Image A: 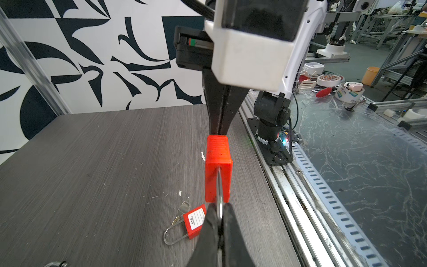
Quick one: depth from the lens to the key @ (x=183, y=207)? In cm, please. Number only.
32.1
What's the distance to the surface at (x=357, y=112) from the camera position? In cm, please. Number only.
57.7
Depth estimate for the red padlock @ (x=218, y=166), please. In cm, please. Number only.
11.1
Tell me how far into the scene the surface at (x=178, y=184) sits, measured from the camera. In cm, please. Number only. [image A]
36.1
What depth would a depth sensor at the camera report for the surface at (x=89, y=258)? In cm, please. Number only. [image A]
25.9
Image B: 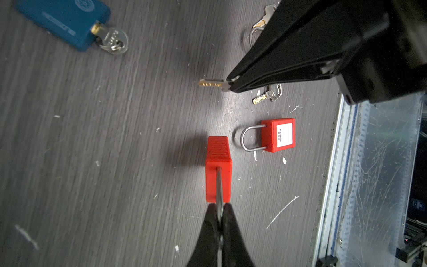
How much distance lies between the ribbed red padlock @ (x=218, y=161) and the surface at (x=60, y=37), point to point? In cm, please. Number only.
13.8
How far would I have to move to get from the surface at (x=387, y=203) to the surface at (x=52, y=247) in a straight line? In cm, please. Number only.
72.4
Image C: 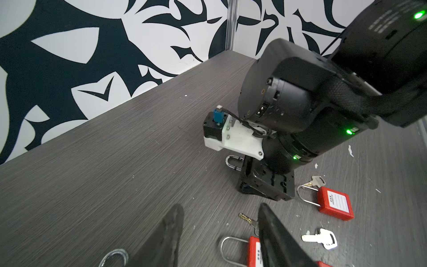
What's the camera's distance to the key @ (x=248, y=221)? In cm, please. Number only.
25.0
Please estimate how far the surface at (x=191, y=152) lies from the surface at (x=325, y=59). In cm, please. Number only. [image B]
13.2
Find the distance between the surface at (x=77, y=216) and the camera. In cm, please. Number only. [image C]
24.3
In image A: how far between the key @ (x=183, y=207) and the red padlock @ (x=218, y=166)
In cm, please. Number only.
26.0
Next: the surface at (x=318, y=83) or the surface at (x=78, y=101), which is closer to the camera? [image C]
surface at (x=318, y=83)
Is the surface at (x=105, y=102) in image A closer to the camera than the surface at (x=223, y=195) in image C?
no
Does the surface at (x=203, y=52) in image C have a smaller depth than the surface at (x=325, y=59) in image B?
no
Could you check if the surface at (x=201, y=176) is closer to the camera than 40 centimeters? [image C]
yes
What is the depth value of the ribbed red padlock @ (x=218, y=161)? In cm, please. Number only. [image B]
11.2
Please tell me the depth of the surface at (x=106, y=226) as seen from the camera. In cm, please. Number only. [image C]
23.5
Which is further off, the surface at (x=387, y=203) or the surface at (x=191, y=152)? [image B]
surface at (x=387, y=203)
